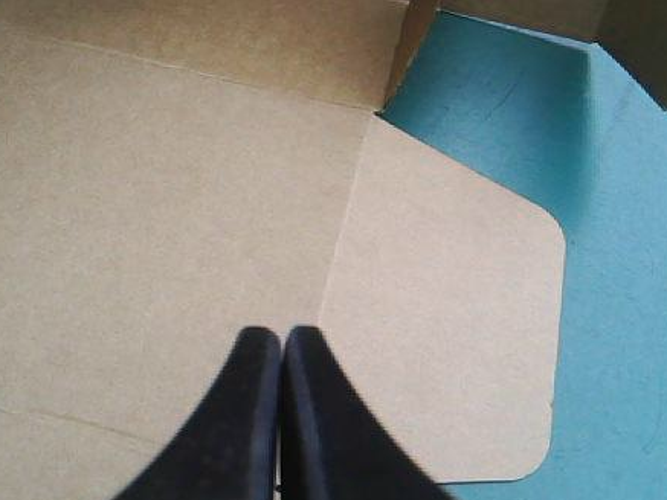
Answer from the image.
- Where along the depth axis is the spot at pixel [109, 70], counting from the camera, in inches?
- ~15 in
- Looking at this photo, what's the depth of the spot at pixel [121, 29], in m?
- ~0.39 m
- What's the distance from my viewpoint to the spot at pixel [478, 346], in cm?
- ~33 cm
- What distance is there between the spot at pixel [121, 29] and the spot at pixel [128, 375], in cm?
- ~20 cm
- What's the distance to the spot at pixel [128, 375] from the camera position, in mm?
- ~302 mm
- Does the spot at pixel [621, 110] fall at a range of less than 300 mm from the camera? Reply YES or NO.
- NO
